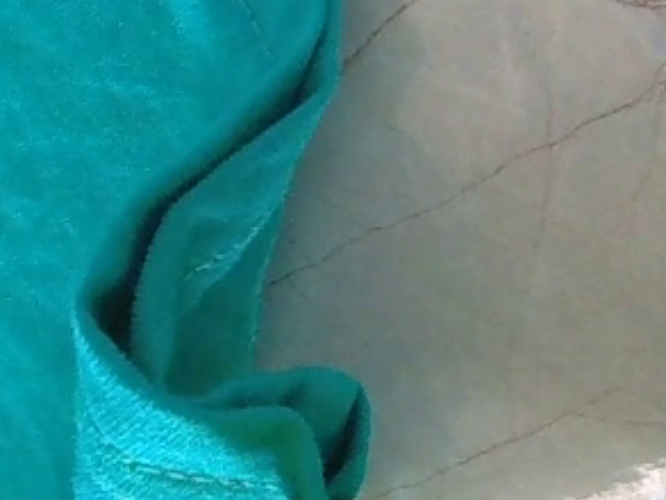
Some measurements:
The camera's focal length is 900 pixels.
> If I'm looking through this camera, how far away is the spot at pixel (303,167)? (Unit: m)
I'd estimate 0.108 m.
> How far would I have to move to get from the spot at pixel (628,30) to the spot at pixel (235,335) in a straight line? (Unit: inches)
My estimate is 2.3 in.
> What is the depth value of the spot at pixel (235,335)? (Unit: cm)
The camera is 11.2 cm from the spot at pixel (235,335).
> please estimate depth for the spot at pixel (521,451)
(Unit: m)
Estimated at 0.110 m.
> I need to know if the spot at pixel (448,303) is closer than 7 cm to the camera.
No.
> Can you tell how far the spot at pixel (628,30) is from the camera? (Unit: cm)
About 8.9 cm.
